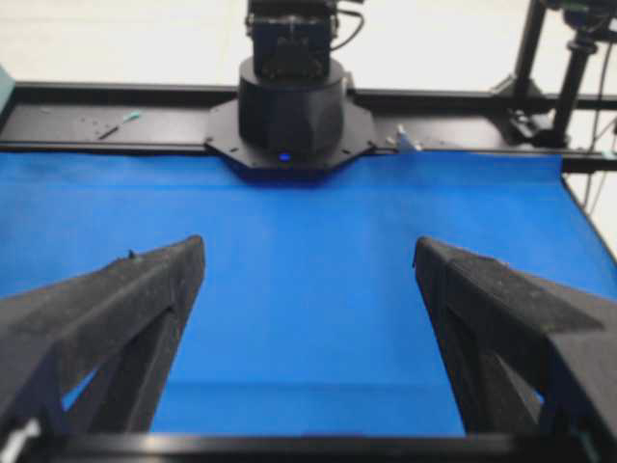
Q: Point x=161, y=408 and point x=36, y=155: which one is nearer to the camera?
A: point x=161, y=408
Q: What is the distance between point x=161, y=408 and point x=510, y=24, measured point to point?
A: roughly 2.695 meters
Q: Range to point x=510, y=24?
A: roughly 2.697 meters
